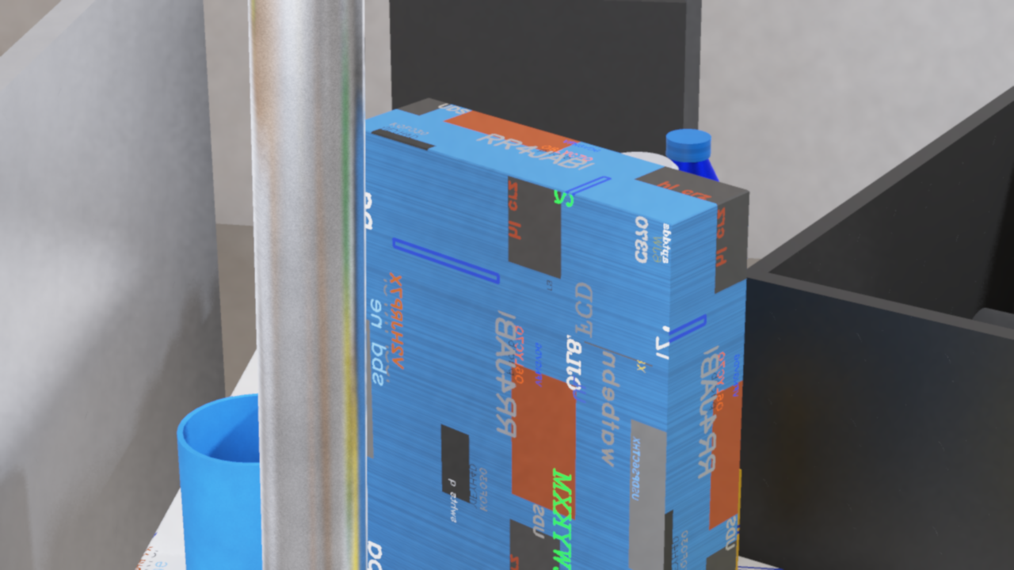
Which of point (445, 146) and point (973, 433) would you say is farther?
point (973, 433)

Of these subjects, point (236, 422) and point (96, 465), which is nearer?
point (236, 422)

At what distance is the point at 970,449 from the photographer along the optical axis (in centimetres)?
123.3

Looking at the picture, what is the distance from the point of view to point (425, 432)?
1.174 m

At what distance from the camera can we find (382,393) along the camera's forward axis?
118.7 cm

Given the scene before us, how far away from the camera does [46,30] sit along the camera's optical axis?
136.5 cm

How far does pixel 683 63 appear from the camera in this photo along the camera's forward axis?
8.309 ft

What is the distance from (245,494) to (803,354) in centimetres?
30.5

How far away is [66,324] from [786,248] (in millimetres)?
423

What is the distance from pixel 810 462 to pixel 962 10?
242.4 cm

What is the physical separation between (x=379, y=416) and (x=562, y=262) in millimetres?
167

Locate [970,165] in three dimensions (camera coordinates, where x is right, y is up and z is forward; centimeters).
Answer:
(29.3, 7.6, 150.4)

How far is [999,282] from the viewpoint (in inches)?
62.84

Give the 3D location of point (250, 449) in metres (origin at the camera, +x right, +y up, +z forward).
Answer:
(-0.141, -0.090, 1.306)

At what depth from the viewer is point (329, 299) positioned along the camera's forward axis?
93.8 cm

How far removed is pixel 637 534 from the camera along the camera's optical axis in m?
1.094

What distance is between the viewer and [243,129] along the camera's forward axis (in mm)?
3896

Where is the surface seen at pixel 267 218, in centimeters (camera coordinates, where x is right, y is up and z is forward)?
(-9.4, 2.6, 93.0)

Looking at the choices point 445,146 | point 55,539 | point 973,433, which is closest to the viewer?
point 445,146

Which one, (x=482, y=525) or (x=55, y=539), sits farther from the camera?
(x=55, y=539)

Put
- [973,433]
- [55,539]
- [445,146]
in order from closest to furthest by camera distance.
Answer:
1. [445,146]
2. [973,433]
3. [55,539]

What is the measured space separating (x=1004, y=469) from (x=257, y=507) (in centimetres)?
38.6

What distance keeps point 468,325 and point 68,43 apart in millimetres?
375
